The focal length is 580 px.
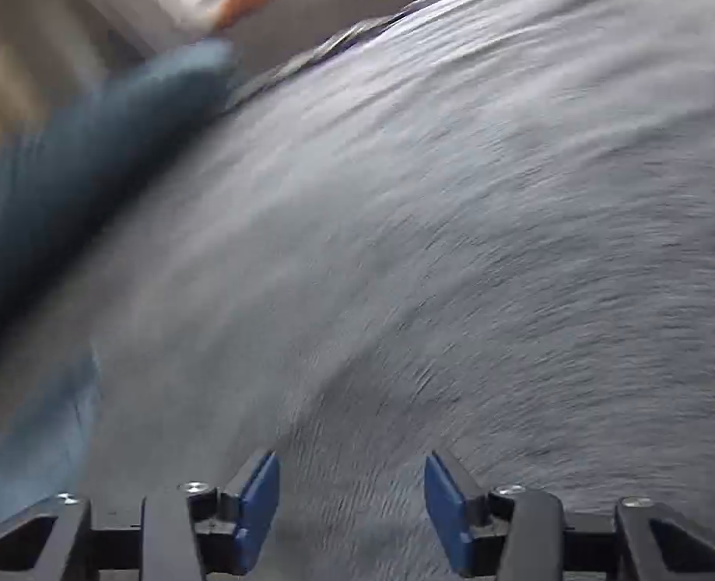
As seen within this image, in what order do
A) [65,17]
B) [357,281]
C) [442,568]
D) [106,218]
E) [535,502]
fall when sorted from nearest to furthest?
[535,502] < [442,568] < [357,281] < [106,218] < [65,17]

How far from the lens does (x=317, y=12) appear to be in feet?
5.017

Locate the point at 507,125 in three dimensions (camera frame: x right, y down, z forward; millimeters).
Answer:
(106, -118, 393)

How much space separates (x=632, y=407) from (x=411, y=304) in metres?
0.135

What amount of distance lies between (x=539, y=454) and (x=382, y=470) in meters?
0.062

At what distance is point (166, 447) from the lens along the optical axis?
31.4 cm

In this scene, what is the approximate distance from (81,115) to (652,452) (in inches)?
37.55

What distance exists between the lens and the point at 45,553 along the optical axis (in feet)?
0.220

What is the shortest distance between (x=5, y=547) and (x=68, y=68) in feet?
5.721

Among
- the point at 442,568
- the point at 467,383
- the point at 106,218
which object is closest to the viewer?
the point at 442,568

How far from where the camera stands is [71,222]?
789 mm

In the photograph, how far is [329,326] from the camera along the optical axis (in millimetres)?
315

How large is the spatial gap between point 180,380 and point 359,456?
18.5cm

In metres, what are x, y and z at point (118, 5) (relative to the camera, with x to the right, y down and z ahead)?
(-0.675, -0.836, 1.432)

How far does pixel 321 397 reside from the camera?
26.9 cm

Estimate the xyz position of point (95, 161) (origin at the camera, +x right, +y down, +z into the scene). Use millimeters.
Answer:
(-404, -209, 826)

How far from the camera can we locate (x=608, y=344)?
19.6 centimetres

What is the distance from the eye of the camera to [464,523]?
0.313ft

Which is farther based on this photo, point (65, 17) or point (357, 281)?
point (65, 17)

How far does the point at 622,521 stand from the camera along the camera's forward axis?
7.9cm

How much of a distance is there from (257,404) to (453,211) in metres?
0.158

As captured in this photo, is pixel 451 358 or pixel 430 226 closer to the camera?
pixel 451 358

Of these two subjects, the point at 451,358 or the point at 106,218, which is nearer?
the point at 451,358
